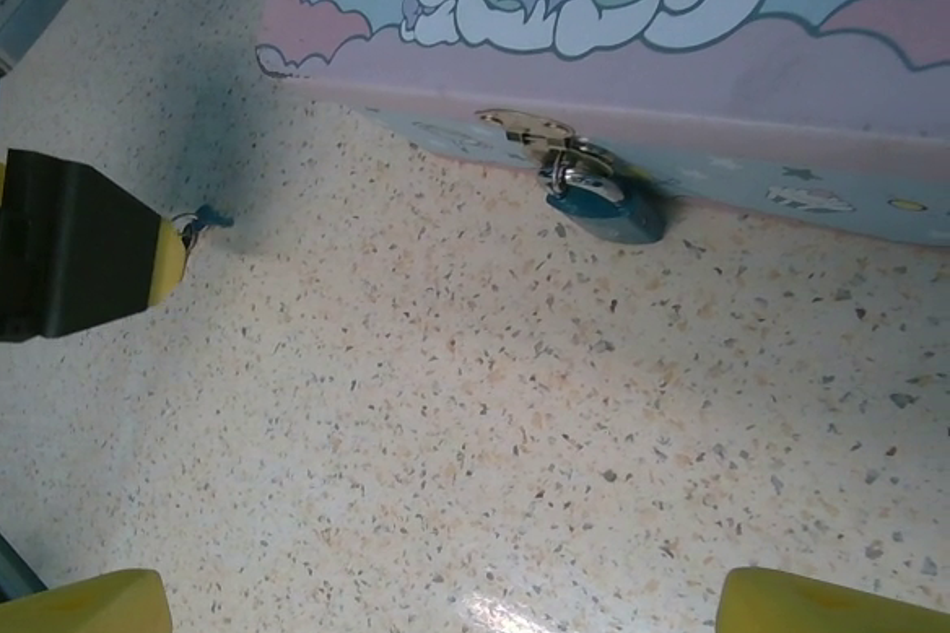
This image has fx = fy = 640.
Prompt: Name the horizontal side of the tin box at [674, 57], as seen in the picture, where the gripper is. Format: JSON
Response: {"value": "left"}

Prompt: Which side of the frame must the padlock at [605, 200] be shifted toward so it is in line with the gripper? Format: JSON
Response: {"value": "left"}

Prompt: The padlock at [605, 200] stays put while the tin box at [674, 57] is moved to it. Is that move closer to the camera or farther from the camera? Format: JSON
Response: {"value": "farther"}

